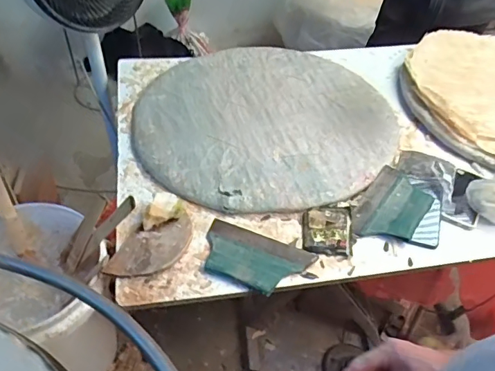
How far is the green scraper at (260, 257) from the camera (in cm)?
83.2
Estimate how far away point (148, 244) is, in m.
0.834
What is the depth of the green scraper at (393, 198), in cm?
92.6
